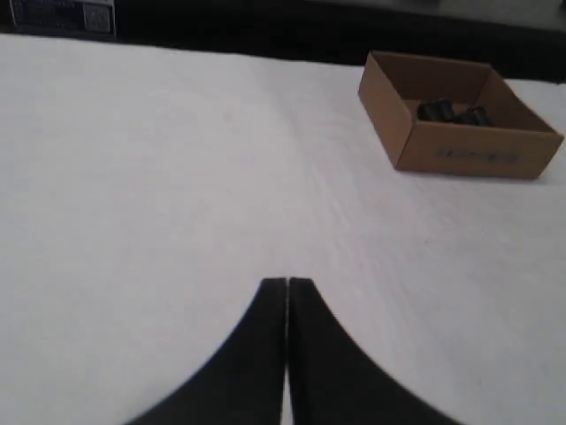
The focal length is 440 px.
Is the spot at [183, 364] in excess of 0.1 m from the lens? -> yes
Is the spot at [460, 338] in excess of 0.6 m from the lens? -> no
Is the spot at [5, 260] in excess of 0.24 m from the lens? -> yes
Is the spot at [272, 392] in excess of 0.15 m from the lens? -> no
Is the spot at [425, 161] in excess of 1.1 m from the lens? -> no
